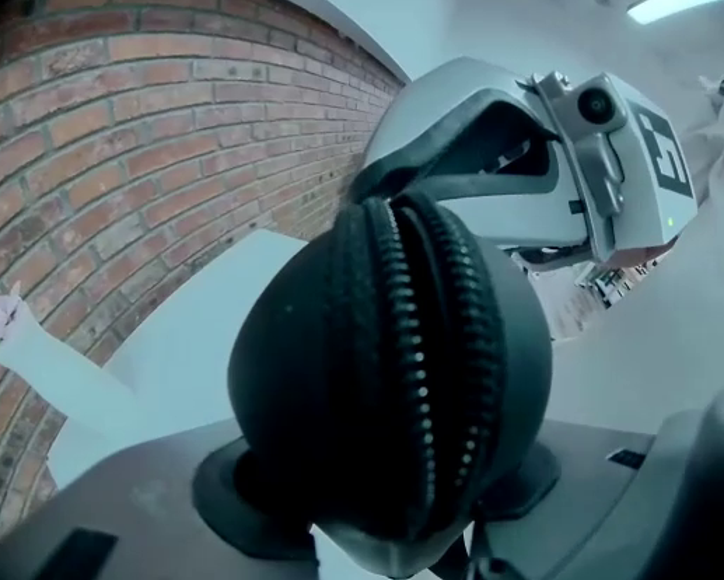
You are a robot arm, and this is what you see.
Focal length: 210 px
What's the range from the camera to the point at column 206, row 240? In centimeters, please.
Along the camera's viewing axis, the point at column 206, row 240 is 51.6 cm out.
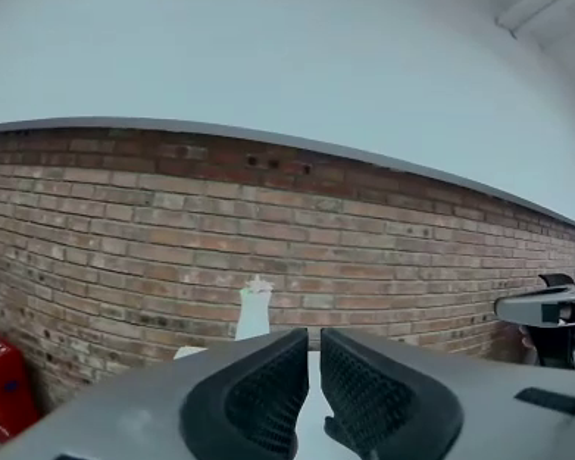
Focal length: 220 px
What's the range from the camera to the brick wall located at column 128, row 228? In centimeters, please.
Along the camera's viewing axis, the brick wall located at column 128, row 228 is 68.6 cm out.
